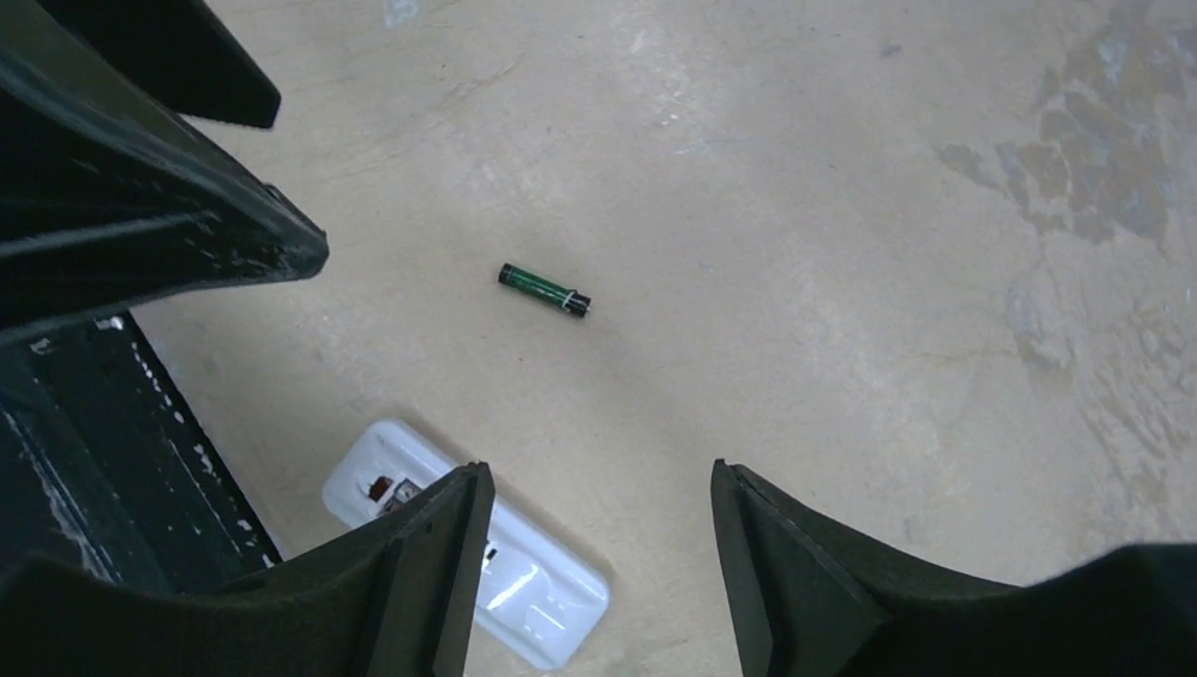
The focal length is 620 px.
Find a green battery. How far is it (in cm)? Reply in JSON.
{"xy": [562, 296], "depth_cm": 27.6}
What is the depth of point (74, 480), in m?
0.274
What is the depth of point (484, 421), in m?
0.284
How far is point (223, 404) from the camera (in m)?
0.281
